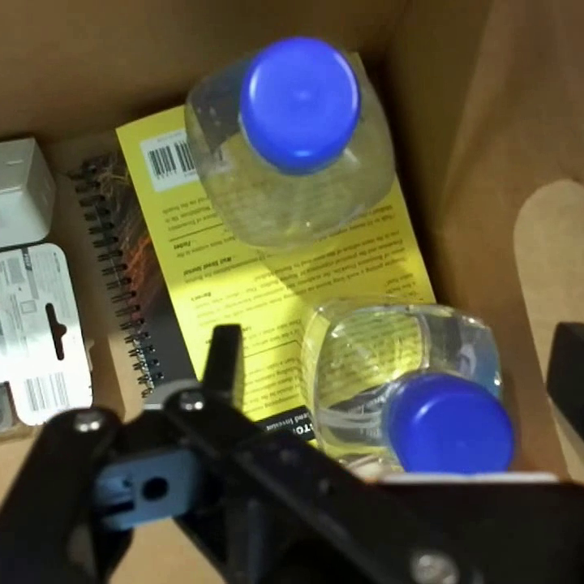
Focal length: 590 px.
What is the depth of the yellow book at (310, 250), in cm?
32.2
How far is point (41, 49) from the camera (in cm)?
23.8
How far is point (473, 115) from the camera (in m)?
0.227
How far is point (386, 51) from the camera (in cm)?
31.5
